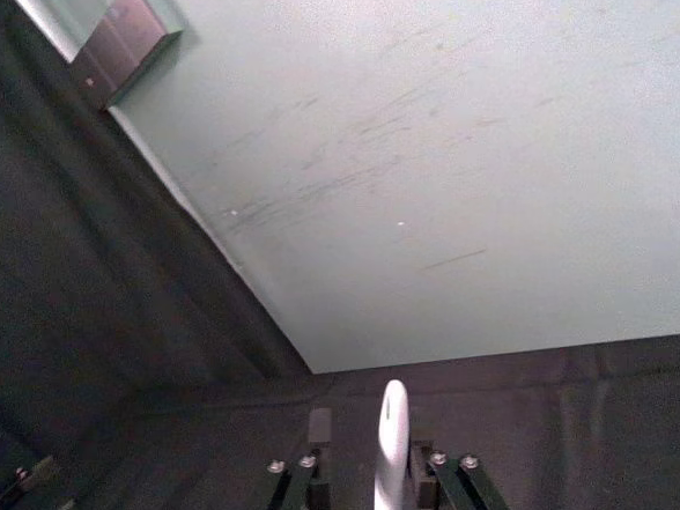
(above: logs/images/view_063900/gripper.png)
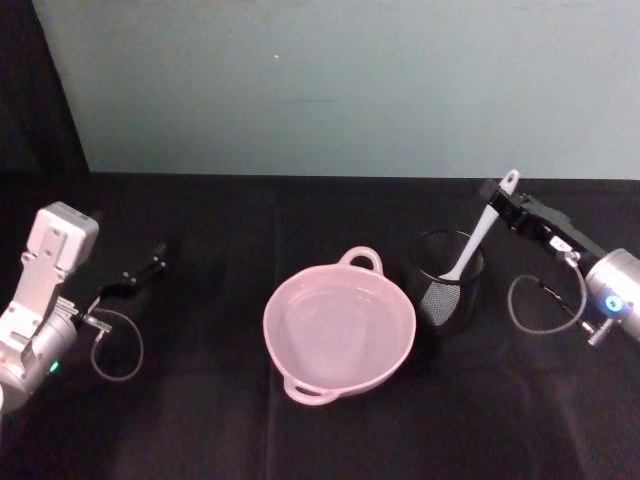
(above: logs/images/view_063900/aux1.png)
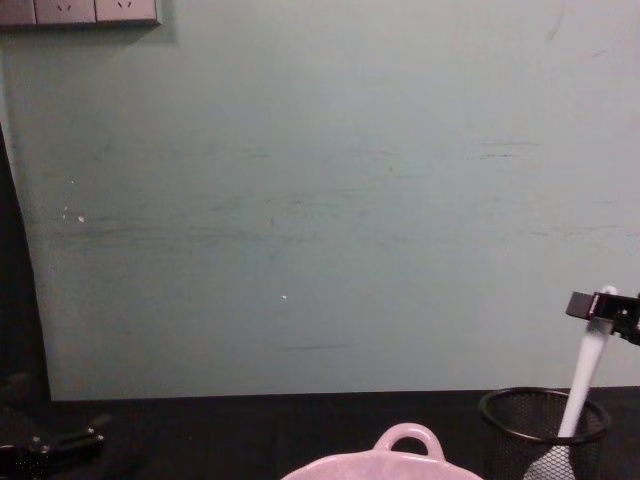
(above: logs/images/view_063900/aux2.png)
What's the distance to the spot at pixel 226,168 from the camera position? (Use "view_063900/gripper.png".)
33.9 in

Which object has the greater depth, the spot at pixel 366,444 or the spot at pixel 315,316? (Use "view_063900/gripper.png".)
The spot at pixel 315,316

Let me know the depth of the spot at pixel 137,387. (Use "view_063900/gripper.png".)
36.6 in

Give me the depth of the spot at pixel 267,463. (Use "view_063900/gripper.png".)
18.7 in

